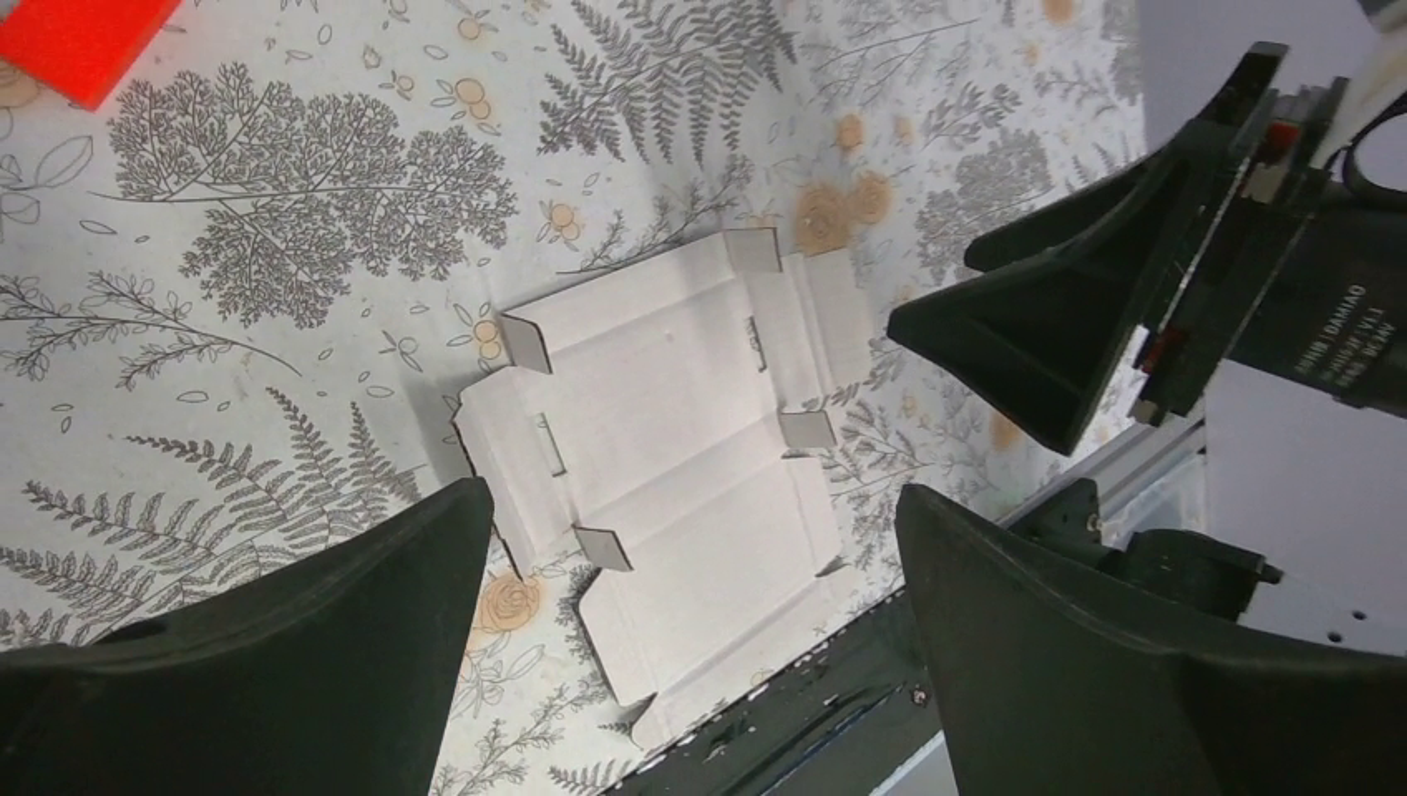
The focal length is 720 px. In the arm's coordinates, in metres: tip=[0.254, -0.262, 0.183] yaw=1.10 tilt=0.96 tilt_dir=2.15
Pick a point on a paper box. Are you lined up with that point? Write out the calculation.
Paper box: at (637, 431)
Spot straight below the gripper: (458, 422)
Gap right in the picture: about 0.086 m
Gap up in the picture: about -0.010 m
Picture right, in the arm's axes = (cos(yaw), sin(yaw)) = (cos(1.10), sin(1.10)) = (0.454, 0.891)
Picture up, in the arm's axes = (-sin(yaw), cos(yaw)) = (-0.891, 0.454)
Move = gap right * picture right + gap up * picture up = 0.086 * (0.454, 0.891) + (-0.010) * (-0.891, 0.454) = (0.048, 0.072) m
New position = tip + move = (0.254, -0.262) + (0.048, 0.072) = (0.302, -0.190) m
Length of the move = sqrt(0.048^2 + 0.072^2) = 0.087 m
Lined up (within 0.02 m)? 0.087 >= 0.02, so no
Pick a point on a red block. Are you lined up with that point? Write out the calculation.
Red block: at (70, 40)
Spot straight below the gripper: (458, 422)
Gap right in the picture: about -0.111 m
Gap up in the picture: about 0.121 m
Picture right, in the arm's axes = (cos(yaw), sin(yaw)) = (cos(1.10), sin(1.10)) = (0.454, 0.891)
Picture up, in the arm's axes = (-sin(yaw), cos(yaw)) = (-0.891, 0.454)
Move = gap right * picture right + gap up * picture up = -0.111 * (0.454, 0.891) + 0.121 * (-0.891, 0.454) = (-0.158, -0.044) m
New position = tip + move = (0.254, -0.262) + (-0.158, -0.044) = (0.096, -0.306) m
Length of the move = sqrt((-0.158)^2 + (-0.044)^2) = 0.164 m
Lined up (within 0.02 m)? 0.164 >= 0.02, so no
